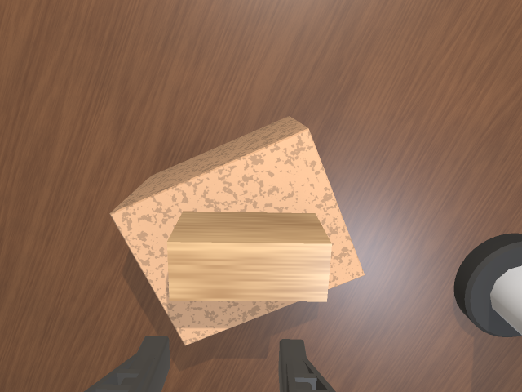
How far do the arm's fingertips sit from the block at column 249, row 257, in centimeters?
Approx. 5.7 centimeters.
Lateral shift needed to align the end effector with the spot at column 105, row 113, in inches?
4.2 inches to the left.
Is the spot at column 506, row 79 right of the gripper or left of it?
Right.
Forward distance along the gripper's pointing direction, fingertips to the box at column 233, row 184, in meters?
Approx. 0.098 meters.
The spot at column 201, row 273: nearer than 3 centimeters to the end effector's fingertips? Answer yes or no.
No.
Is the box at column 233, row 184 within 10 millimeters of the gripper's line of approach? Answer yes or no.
No.
